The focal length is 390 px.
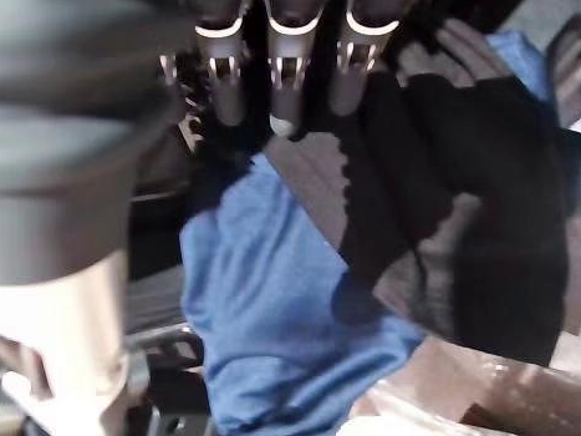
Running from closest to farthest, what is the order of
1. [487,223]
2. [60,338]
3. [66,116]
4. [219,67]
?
[66,116], [60,338], [219,67], [487,223]

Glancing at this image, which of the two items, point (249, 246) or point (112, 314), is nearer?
point (112, 314)

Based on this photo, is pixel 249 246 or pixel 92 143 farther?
pixel 249 246

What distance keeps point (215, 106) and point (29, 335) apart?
9.8cm

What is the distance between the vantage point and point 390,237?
174 mm

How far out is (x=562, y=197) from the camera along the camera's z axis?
16.5cm

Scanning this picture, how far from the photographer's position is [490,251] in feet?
0.55

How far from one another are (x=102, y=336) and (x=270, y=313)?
106 millimetres

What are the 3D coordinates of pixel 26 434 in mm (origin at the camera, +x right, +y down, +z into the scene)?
(-124, 102, 172)

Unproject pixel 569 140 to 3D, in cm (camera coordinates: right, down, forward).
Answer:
(10.8, -3.1, 17.2)

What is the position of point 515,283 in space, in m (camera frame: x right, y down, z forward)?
(0.087, 0.026, 0.169)

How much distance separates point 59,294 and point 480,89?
169mm

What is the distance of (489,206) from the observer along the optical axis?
16.5 cm

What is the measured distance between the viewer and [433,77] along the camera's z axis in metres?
0.17

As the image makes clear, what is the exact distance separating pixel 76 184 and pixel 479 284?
0.522ft

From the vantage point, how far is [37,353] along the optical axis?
0.256ft

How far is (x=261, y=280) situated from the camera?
18.7cm

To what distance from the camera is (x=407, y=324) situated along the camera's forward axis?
19.0 centimetres

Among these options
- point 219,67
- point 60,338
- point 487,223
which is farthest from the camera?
point 487,223

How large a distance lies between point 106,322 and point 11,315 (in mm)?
19

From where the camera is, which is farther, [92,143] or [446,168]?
[446,168]

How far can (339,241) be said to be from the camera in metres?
0.18

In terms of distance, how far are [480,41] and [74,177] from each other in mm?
172
